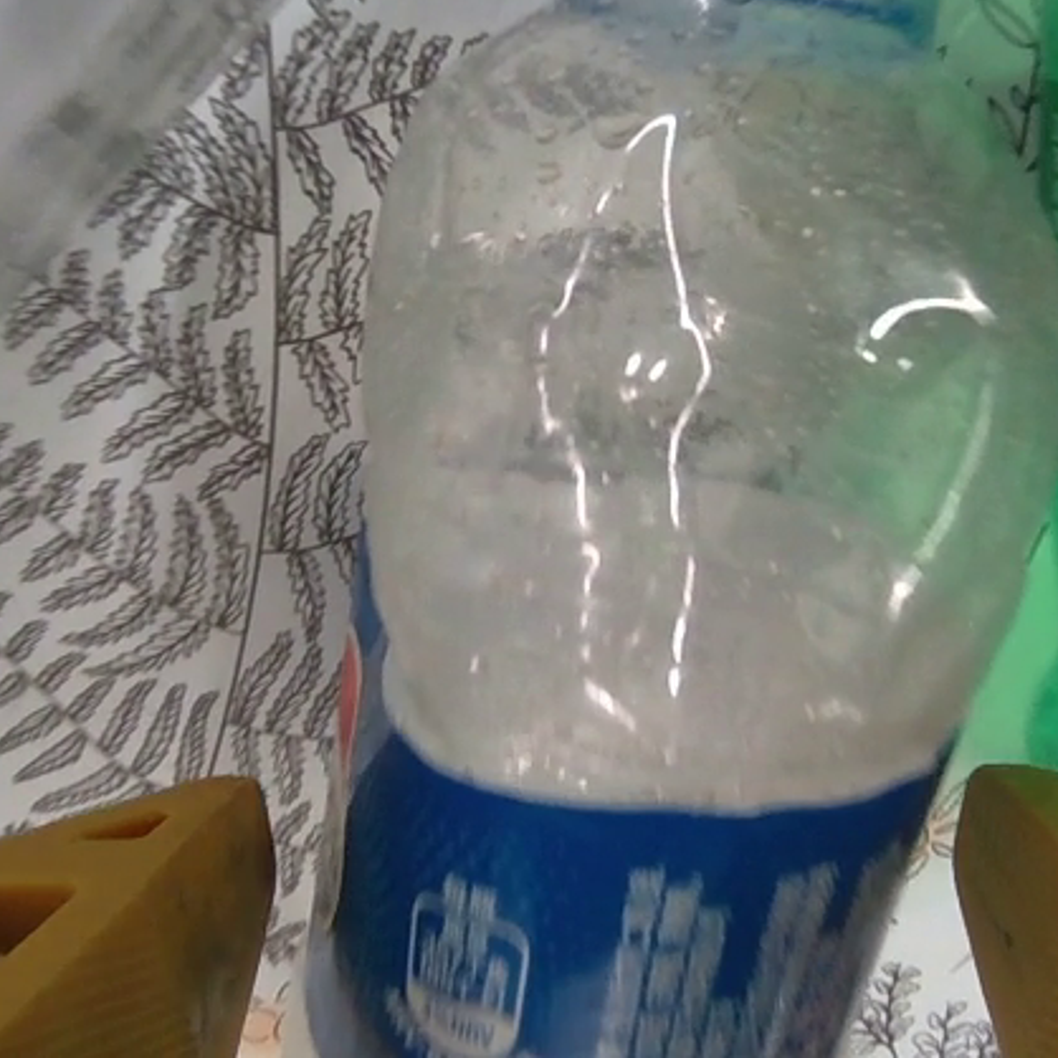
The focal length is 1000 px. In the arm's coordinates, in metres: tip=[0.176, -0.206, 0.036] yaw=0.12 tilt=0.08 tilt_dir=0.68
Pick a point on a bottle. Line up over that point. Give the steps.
Bottle: pixel (715, 375)
Going straight down, the gripper lands at: (596, 648)
Gap right in the picture ≈ 0.007 m
Gap up in the picture ≈ 0.045 m
Picture right, in the arm's axes = (cos(yaw), sin(yaw)) = (cos(0.12), sin(0.12)) = (0.993, 0.120)
Picture up, in the arm's axes = (-sin(yaw), cos(yaw)) = (-0.120, 0.993)
Move = gap right * picture right + gap up * picture up = 0.007 * (0.993, 0.120) + 0.045 * (-0.120, 0.993) = (0.002, 0.046) m
Goal = tip + move = (0.176, -0.206) + (0.002, 0.046) = (0.178, -0.160) m
Length of the move = sqrt(0.002^2 + 0.046^2) = 0.046 m
Lined up already (within 0.02 m)? 0.046 >= 0.02, so no
